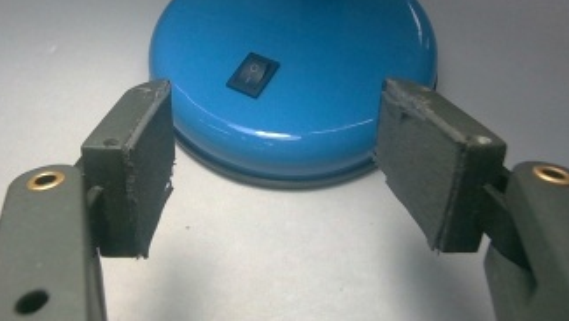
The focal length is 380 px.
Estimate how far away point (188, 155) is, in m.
0.17
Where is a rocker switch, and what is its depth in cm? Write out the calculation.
Pixel: (252, 72)
Edge pixels: (240, 66), (265, 83)
Size in pixels = sqrt((265 - 240)^2 + (83 - 66)^2) = 30 px
Actual size: about 1.3 cm
Distance from the camera = focal length * actual size / size in pixels = 380 * 1.3 / 30 = 16.5 cm
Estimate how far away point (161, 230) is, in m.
0.16
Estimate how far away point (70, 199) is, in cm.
6.4
